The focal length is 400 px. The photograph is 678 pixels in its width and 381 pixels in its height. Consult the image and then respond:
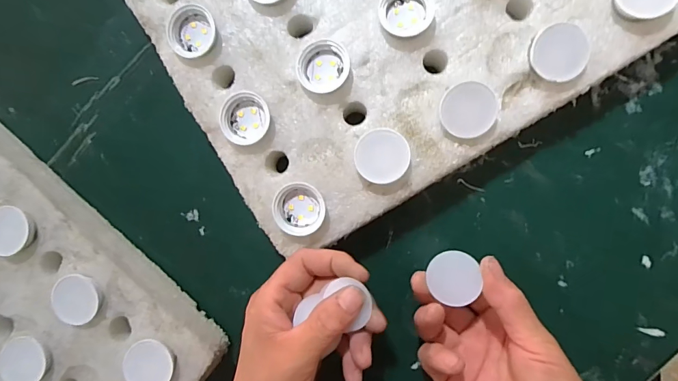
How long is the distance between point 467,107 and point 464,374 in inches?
6.71

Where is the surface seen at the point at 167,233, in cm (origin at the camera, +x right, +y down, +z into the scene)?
(-13.6, 3.4, 30.9)

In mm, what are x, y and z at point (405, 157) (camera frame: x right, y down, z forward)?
(41, -21, 253)

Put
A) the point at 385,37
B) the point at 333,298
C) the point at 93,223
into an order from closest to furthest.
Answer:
the point at 333,298, the point at 385,37, the point at 93,223

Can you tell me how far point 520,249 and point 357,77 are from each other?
6.63 inches

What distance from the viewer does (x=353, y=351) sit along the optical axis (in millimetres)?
243

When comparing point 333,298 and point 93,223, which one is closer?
point 333,298

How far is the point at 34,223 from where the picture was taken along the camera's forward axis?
0.276 metres

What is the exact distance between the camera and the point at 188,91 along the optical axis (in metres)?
0.272

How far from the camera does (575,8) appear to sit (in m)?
0.257

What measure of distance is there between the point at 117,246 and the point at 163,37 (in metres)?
0.157

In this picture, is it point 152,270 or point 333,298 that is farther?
point 152,270

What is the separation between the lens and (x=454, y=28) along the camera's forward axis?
261 millimetres

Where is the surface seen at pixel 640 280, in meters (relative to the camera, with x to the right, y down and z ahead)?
(0.210, 0.063, 0.287)

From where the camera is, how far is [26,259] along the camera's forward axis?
277 millimetres

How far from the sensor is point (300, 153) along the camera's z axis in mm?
268

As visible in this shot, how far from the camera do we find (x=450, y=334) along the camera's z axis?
0.889 feet

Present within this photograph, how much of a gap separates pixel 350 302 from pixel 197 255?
0.455 feet

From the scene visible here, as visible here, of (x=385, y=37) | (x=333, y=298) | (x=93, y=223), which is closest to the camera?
(x=333, y=298)

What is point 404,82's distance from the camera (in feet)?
0.864

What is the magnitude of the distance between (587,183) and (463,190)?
0.280ft

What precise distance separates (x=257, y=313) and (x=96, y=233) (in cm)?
14.2

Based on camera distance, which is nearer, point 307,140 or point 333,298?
point 333,298
